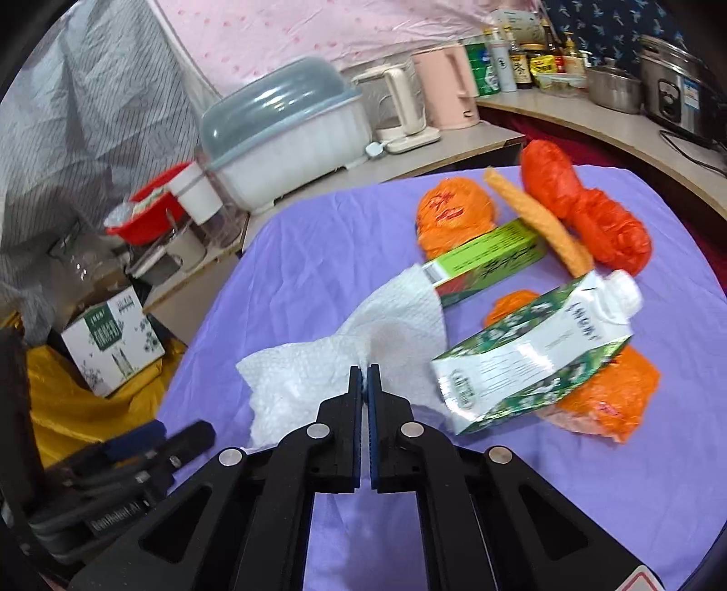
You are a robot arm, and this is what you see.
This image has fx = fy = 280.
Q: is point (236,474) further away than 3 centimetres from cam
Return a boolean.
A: true
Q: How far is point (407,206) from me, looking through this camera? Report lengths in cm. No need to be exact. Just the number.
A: 36
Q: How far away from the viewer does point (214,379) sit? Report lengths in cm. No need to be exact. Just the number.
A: 27
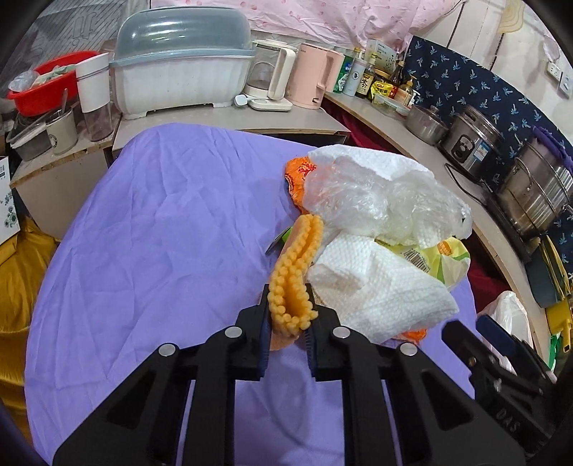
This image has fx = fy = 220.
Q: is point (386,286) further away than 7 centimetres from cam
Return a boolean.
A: true
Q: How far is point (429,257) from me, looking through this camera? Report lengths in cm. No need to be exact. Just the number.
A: 18
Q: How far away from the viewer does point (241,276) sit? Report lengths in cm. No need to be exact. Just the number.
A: 22
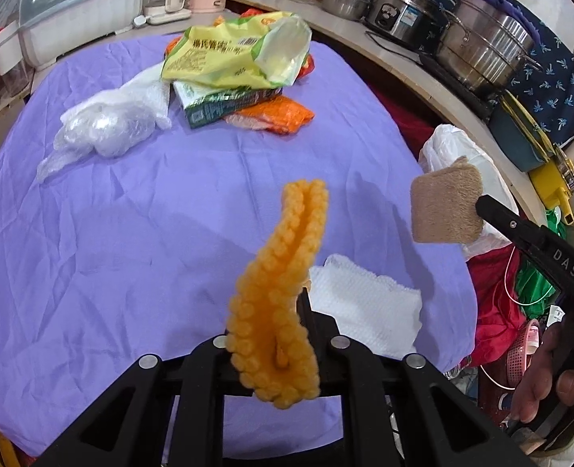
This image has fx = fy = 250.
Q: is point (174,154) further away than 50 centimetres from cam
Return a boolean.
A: false
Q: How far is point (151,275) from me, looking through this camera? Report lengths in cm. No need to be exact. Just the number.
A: 17
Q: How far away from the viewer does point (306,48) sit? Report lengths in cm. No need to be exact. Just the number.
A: 22
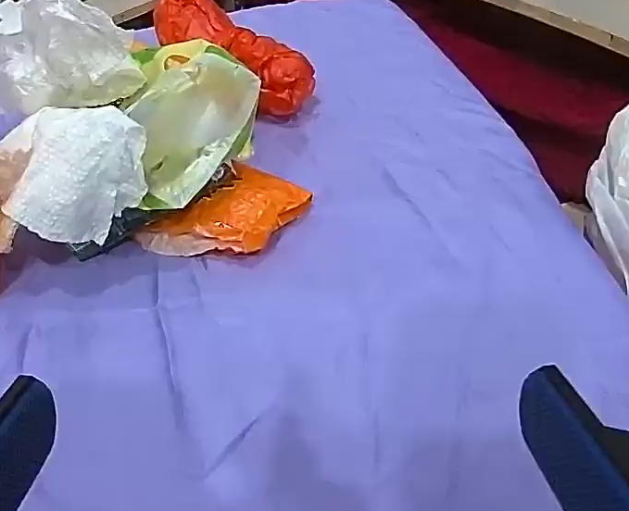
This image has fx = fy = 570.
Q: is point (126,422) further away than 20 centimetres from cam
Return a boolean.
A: true
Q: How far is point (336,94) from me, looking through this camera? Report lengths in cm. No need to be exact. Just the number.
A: 48
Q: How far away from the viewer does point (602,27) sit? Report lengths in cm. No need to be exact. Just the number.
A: 49
